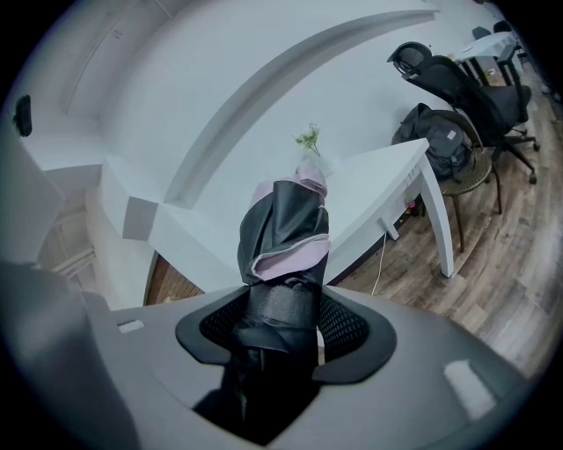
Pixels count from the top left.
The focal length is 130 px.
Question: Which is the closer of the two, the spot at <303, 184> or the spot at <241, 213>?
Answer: The spot at <303, 184>.

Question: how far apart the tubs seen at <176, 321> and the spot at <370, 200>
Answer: Tubs not visible.

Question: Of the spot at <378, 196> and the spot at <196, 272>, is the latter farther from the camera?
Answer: Yes.

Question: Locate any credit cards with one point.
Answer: Credit cards not found.

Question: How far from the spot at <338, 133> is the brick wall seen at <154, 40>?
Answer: Brick wall not visible.

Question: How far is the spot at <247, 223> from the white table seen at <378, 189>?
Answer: 32.2 cm.

